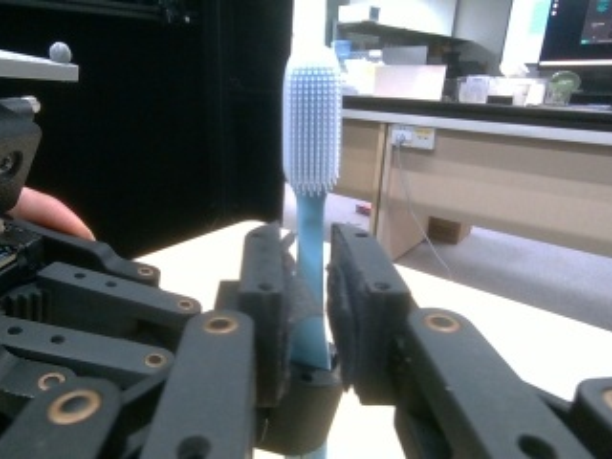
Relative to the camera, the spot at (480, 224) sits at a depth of 158 cm.
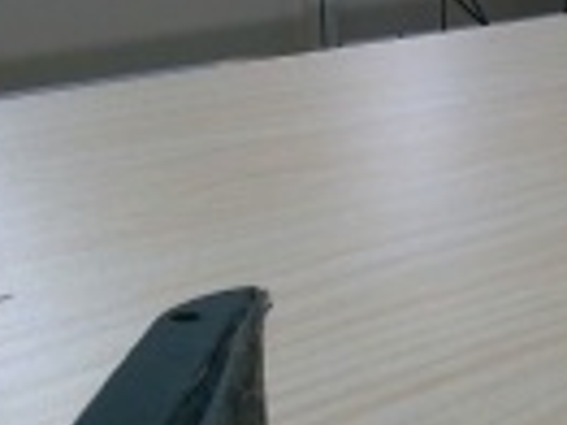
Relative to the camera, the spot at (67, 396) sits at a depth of 23 cm.
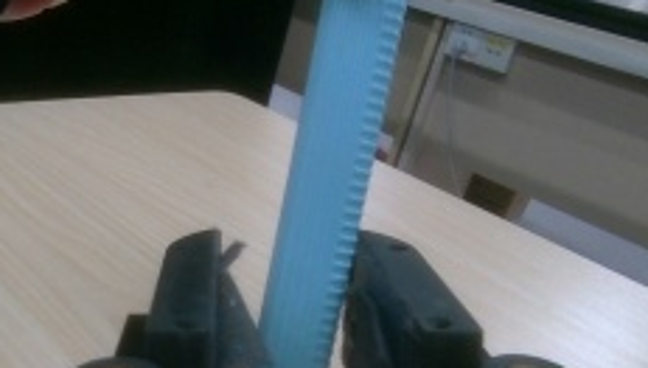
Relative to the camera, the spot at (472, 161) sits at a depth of 170 cm.
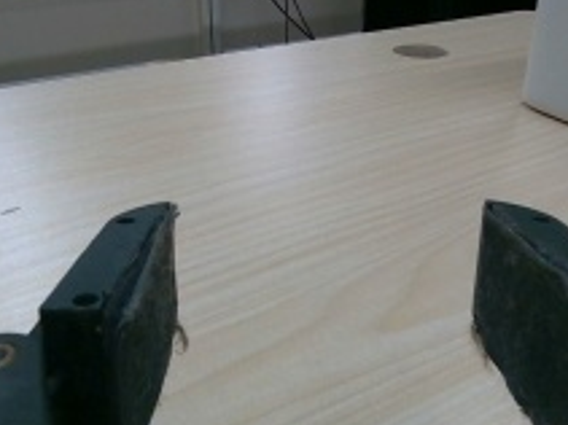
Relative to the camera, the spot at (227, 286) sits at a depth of 21 cm.
